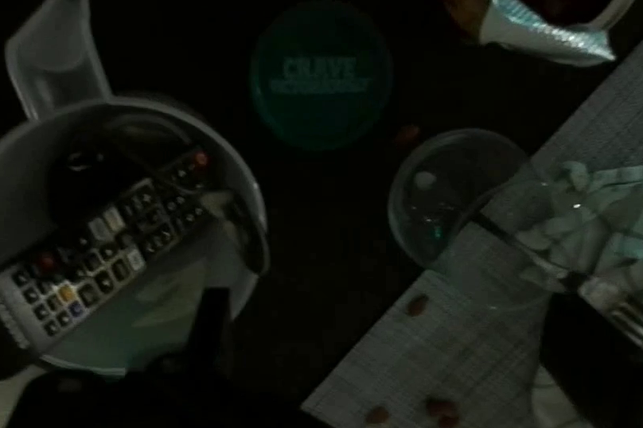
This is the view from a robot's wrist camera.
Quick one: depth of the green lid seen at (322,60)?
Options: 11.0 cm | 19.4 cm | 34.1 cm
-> 34.1 cm
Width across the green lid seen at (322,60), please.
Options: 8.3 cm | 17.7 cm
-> 8.3 cm
